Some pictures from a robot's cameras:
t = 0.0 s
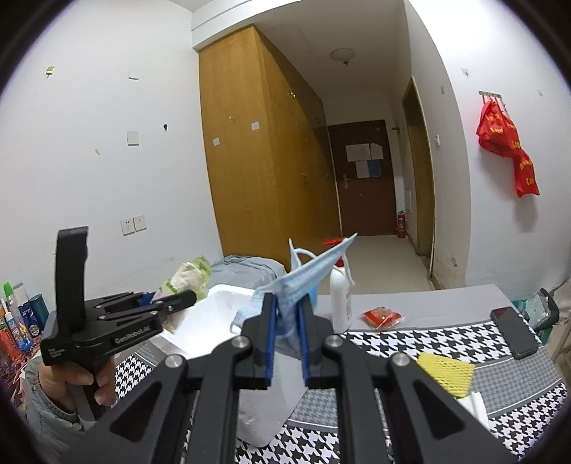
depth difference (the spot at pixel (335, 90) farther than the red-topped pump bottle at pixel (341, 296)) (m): 2.470
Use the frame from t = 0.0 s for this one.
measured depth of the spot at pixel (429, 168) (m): 2.087
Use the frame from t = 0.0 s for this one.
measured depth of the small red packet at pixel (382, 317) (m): 0.417
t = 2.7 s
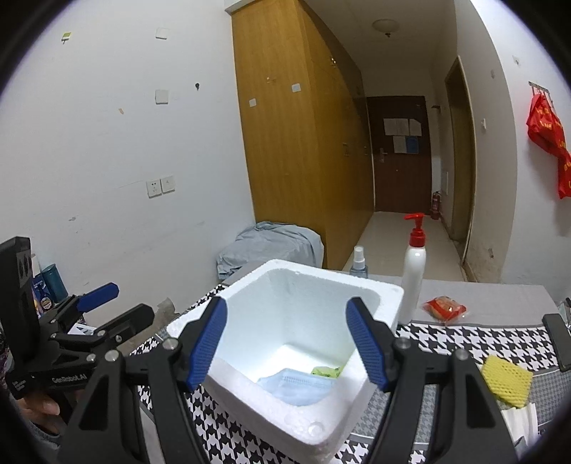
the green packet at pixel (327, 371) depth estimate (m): 0.222
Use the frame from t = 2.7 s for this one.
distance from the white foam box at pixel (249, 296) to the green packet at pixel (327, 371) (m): 0.130
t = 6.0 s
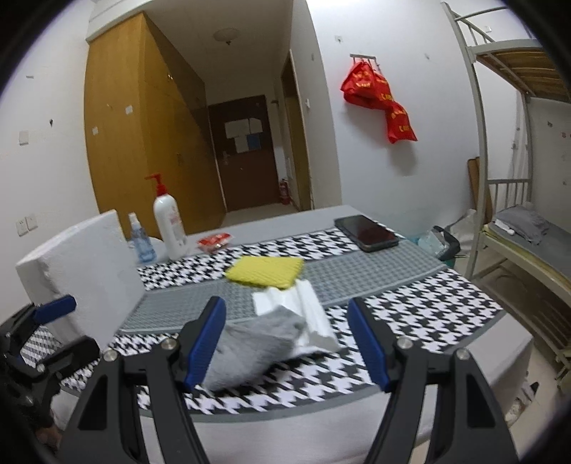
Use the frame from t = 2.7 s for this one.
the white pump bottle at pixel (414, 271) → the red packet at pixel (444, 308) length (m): 0.125
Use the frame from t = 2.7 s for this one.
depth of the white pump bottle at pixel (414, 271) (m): 0.302
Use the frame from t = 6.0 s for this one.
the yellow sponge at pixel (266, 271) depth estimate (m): 0.325
